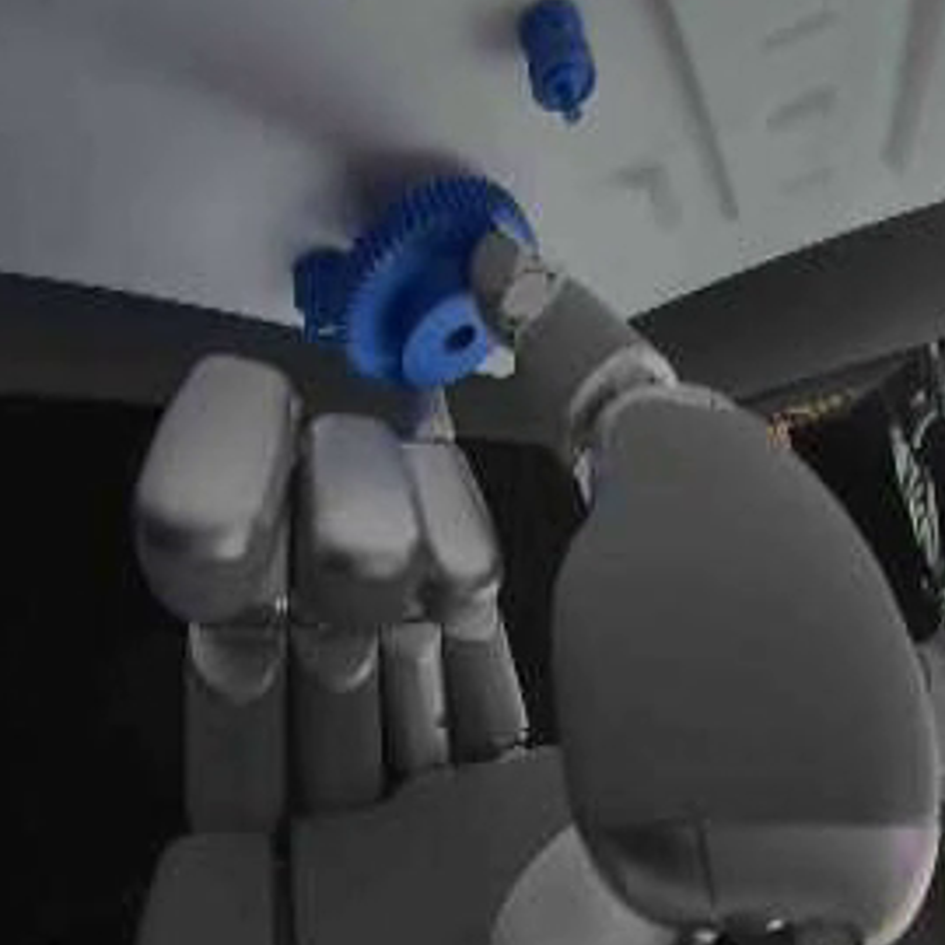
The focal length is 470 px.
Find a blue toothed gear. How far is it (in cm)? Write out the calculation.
Pixel: (400, 306)
Edges: (379, 217), (474, 367)
Apparent size = √((474 − 379)² + (367 − 217)²) = 178 px
Real size ≈ 4.7 cm
Distance from the camera = focal length × real size / apparent size = 470 × 4.7 / 178 = 12.4 cm
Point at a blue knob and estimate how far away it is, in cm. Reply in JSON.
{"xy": [551, 29], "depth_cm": 7.7}
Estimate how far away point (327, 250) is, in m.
0.136
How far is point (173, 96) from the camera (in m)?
0.069
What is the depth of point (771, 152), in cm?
12.4
